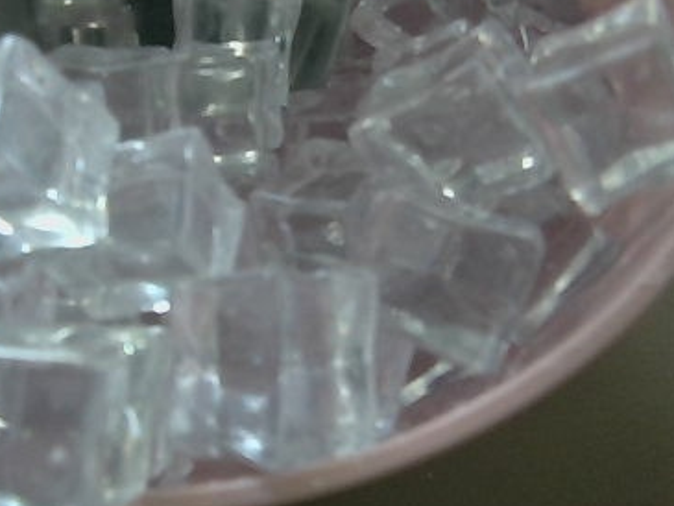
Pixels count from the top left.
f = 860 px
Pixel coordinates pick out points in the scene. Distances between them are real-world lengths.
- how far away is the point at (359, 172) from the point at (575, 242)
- about 4.6 cm
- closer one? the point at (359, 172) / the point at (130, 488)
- the point at (130, 488)
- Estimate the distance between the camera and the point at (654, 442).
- about 20.7 cm
